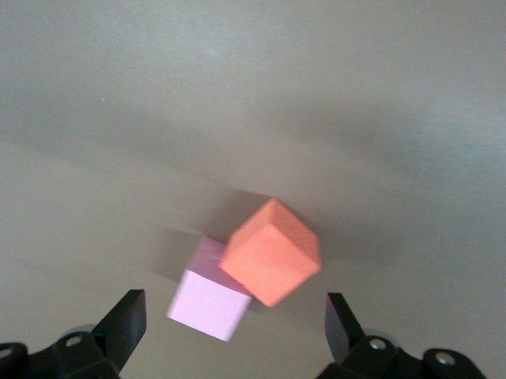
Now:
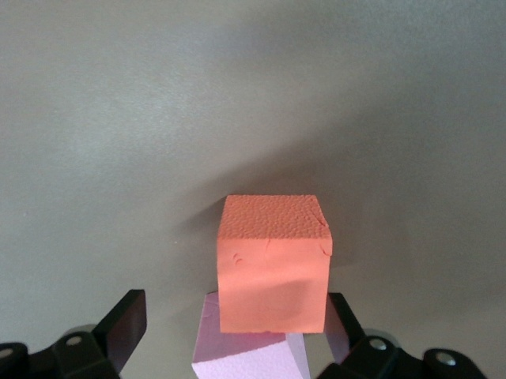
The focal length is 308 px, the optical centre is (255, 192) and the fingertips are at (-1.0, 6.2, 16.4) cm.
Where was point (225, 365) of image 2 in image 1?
[205, 284]
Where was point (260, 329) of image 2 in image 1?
[241, 281]
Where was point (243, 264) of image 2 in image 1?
[269, 244]
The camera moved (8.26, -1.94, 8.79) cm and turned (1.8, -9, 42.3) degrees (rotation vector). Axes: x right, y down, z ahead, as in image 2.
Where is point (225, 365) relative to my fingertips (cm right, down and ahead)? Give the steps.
Same point in image 1: (205, 284)
Lens distortion: small
With the camera's turn undone = (205, 284) rotated by (-1.8, 9, -42.3) degrees = (328, 287)
Shift in x = 328 - 225 = 103 px
Pixels from centre = 328 - 255 = 73 px
Depth = (focal length × move right - pixels from centre × move ahead) / shift = (308 × 8.26 - 73 × 8.79) / 103 = (2544.08 - 641.67) / 103 = 1902.41 / 103 = 18.5 cm
Right of the camera ≈ -1.8 cm
Down from the camera ≈ 10.6 cm
From the fingertips = (right, down, depth) - fingertips = (-1.8, 10.6, 18.5) - (-1.0, 6.2, 16.4) = (-0.8, 4.4, 2.1) cm
Between the fingers? no
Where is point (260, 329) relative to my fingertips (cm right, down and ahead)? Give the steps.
Same point in image 1: (241, 281)
Lens distortion: small
With the camera's turn undone = (241, 281) rotated by (-1.8, 9, -42.3) degrees = (355, 261)
Shift in x = 355 - 260 = 95 px
Pixels from centre = 355 - 255 = 100 px
Depth = (focal length × move right - pixels from centre × move ahead) / shift = (308 × 8.26 - 100 × 8.79) / 95 = (2544.08 - 879) / 95 = 1665.08 / 95 = 17.5 cm
Right of the camera = (x - centre x) × depth / focal length = (260 - 255) × 17.5 / 308 = 0.3 cm
Down from the camera = (y - centre y) × depth / focal length = (329 - 192) × 17.5 / 308 = 7.8 cm
From the fingertips = (right, down, depth) - fingertips = (0.3, 7.8, 17.5) - (-1.0, 6.2, 16.4) = (1.3, 1.6, 1.1) cm
Between the fingers? maybe
